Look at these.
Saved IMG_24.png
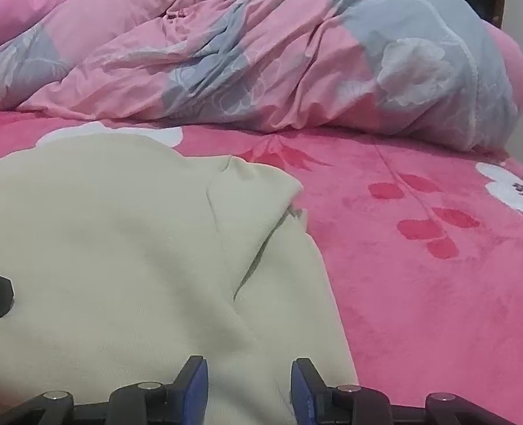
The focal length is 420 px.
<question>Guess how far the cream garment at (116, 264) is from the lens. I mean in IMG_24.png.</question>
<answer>7.5 inches or so.</answer>
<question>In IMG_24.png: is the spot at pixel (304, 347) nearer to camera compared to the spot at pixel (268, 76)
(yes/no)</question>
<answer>Yes.</answer>
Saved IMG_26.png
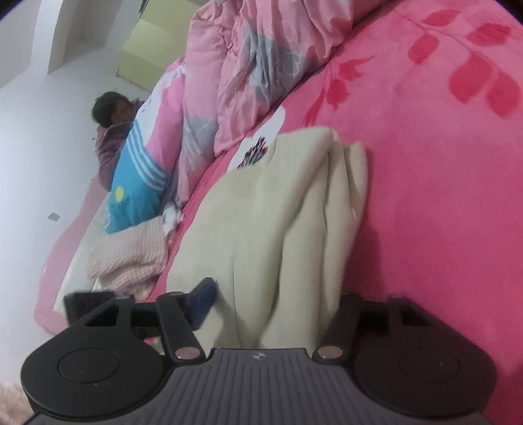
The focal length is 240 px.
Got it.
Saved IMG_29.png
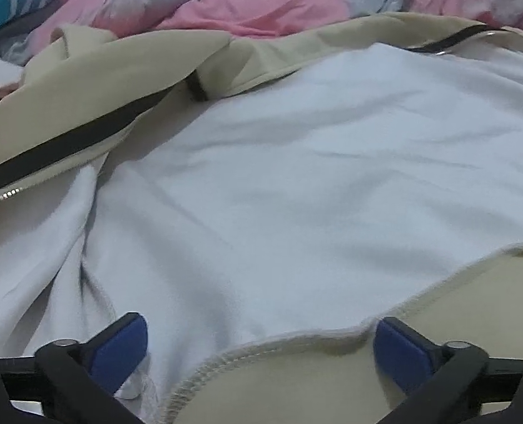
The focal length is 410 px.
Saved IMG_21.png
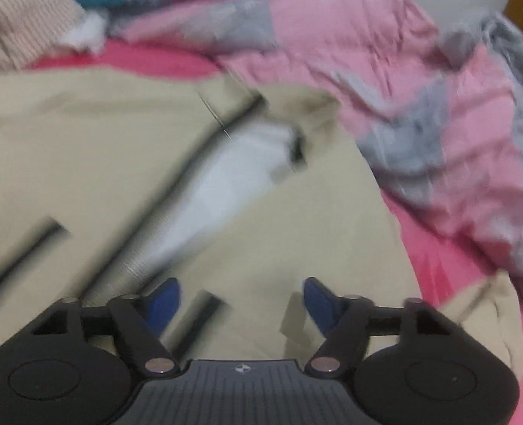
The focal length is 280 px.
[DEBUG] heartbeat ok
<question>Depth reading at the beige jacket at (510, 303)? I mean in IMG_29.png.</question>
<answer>Somewhere near 6.5 inches.</answer>
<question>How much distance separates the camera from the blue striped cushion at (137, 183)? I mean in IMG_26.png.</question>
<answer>Somewhere near 29.1 inches.</answer>
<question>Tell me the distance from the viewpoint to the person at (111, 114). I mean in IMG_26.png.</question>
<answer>Depth: 38.0 inches.</answer>
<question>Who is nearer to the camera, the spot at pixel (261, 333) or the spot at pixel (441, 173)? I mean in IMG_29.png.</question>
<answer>It looks like the spot at pixel (261, 333) is nearer.</answer>
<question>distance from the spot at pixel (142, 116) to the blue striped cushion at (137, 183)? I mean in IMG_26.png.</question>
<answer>Estimated: 9.7 inches.</answer>
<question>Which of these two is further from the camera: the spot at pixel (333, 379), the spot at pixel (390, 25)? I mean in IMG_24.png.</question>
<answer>That's the spot at pixel (390, 25).</answer>
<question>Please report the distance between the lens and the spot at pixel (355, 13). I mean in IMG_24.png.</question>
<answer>24.1 inches or so.</answer>
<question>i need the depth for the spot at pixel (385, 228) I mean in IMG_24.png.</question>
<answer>The depth is 13.9 inches.</answer>
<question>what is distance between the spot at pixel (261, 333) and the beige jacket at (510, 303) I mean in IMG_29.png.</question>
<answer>Looks like 4.6 inches.</answer>
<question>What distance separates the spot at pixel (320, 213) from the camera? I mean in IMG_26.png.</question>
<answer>Depth: 4.5 inches.</answer>
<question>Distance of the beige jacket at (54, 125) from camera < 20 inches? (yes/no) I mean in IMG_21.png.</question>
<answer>Yes.</answer>
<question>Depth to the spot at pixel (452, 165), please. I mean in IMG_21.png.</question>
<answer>Looks like 11.7 inches.</answer>
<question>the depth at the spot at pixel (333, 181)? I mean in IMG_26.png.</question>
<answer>The camera is 5.2 inches from the spot at pixel (333, 181).</answer>
